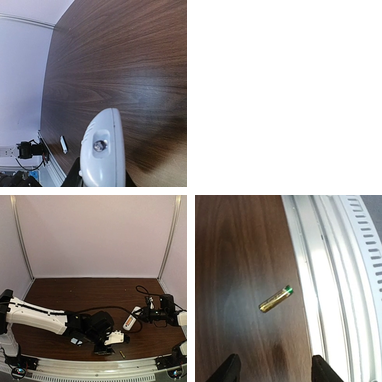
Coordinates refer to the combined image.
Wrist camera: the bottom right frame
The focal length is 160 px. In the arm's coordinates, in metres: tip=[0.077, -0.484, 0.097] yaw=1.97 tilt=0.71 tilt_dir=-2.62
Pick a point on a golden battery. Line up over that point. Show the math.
Golden battery: pixel (276, 299)
Going straight down, the gripper lands at: (282, 345)
Error right in the picture ≈ -0.006 m
Error up in the picture ≈ 0.055 m
Picture right, in the arm's axes = (cos(yaw), sin(yaw)) = (cos(1.97), sin(1.97)) = (-0.389, 0.921)
Picture up, in the arm's axes = (-sin(yaw), cos(yaw)) = (-0.921, -0.389)
Move = error right × picture right + error up × picture up = -0.006 × (-0.389, 0.921) + 0.055 × (-0.921, -0.389) = (-0.048, -0.027) m
Goal = tip + move = (0.077, -0.484) + (-0.048, -0.027) = (0.029, -0.511) m
Length of the move = √((-0.048)² + (-0.027)²) = 0.055 m
Lined up already (within 0.02 m)? 0.055 ≥ 0.02, so no
